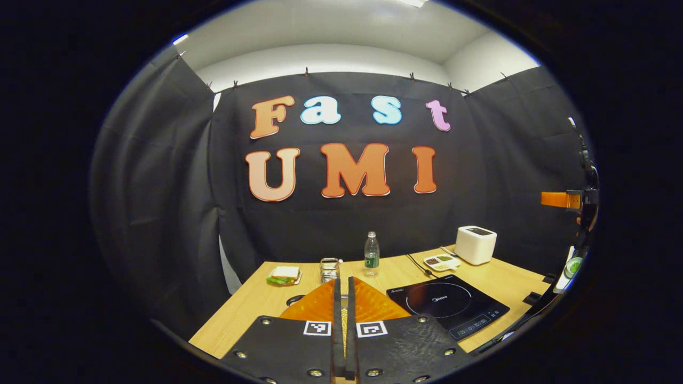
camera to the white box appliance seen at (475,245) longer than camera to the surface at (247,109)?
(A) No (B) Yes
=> (A)
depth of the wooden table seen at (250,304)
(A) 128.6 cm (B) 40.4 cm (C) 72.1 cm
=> (B)
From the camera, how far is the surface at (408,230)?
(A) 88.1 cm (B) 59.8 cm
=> (A)
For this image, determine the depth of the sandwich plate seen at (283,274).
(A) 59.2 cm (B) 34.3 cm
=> (A)
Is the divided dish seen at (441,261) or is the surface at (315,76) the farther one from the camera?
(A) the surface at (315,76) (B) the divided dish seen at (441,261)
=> (A)
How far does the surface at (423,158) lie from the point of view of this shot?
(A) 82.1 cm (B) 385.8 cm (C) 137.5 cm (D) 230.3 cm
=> (A)
